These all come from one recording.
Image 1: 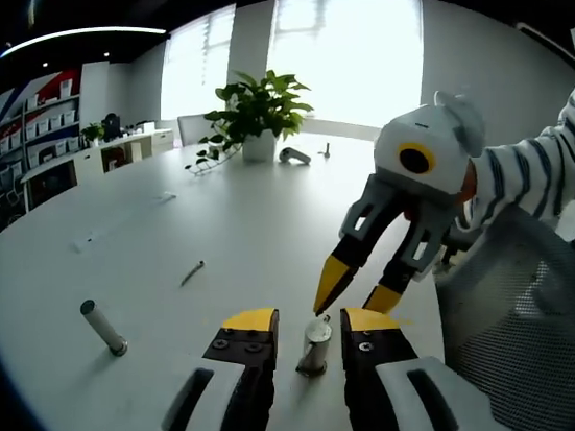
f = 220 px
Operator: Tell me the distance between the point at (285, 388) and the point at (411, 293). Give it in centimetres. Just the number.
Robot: 19.9
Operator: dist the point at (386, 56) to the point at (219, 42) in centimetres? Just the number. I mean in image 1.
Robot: 236.8
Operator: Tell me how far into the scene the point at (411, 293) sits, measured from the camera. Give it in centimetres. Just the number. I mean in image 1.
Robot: 24.7
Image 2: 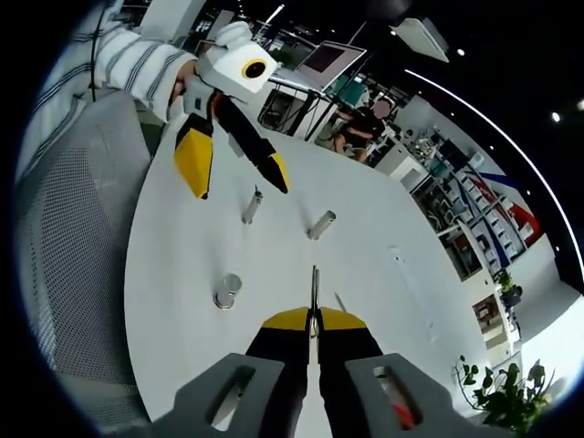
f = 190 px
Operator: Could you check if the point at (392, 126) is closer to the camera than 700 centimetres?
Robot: Yes
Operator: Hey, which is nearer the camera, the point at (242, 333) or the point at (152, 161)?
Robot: point at (242, 333)
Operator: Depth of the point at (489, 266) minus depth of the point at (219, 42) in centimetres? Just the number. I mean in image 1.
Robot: -225.9
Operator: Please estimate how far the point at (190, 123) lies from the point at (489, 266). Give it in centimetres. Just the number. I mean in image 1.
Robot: 176.3
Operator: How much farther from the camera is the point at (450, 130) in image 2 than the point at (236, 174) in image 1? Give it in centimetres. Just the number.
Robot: 313.2
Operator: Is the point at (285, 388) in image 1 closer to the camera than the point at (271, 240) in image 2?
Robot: Yes
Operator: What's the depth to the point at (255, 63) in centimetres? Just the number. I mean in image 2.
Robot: 13.8
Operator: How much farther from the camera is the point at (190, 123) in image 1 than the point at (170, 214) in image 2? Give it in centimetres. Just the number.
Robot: 120.5
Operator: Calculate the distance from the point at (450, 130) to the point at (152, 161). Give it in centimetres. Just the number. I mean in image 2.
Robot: 615.9
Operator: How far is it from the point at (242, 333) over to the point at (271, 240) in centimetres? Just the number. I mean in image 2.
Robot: 15.6
